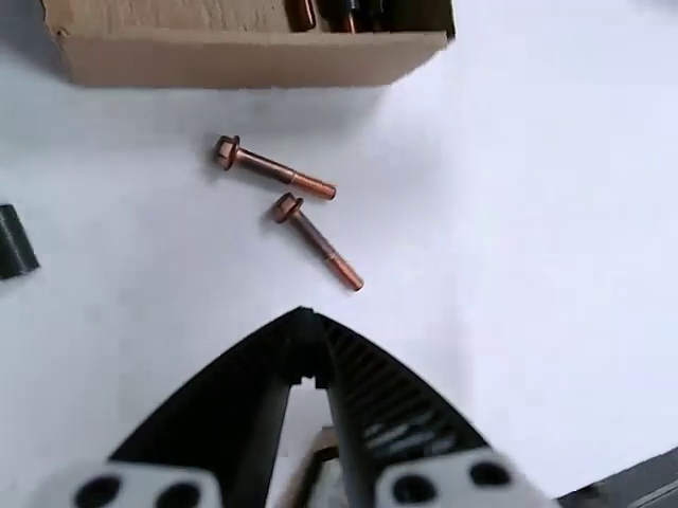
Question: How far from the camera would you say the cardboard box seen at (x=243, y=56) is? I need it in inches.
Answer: I'd say 9.1 in.

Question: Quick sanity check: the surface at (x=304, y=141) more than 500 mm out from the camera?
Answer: no

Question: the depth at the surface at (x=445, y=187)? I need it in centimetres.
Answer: 33.1 cm from the camera.

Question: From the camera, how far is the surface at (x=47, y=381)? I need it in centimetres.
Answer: Roughly 23.9 cm from the viewpoint.

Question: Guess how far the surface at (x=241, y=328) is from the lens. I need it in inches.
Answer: That's 10.9 in.

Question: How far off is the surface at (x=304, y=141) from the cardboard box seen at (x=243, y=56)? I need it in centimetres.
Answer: Straight line: 7.4 cm.

